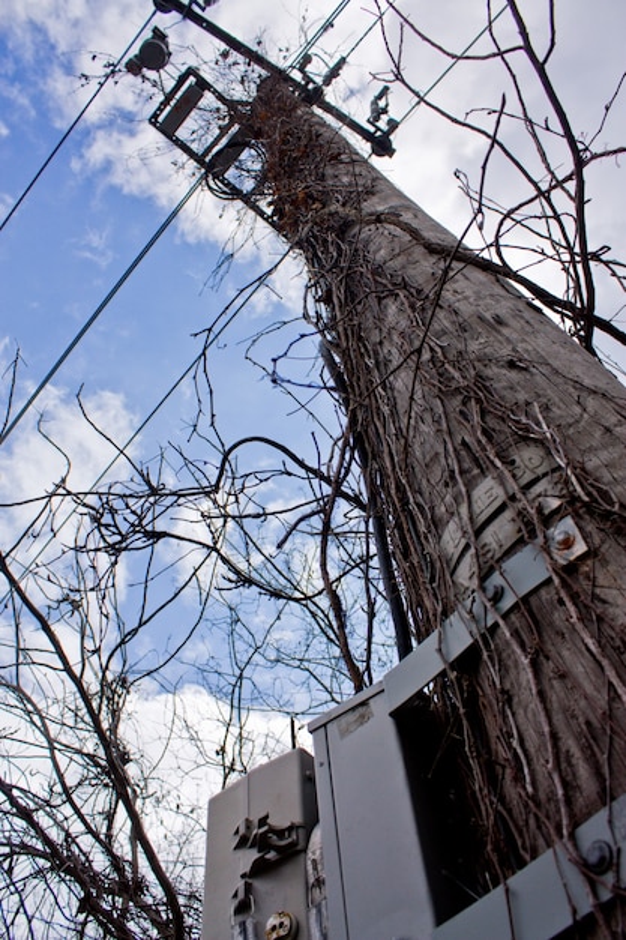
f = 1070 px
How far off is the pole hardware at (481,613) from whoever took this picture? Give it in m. Roughly 1.21 m.
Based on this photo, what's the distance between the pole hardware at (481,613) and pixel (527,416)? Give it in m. Roughly 0.27 m.
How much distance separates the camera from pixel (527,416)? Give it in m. Roughly 1.34 m.
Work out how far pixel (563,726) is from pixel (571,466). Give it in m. Roughly 0.30 m.
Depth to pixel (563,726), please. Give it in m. Roughly 1.07 m.
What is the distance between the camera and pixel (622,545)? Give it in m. Roughly 1.13 m.
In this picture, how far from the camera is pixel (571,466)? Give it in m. Roughly 1.22 m.
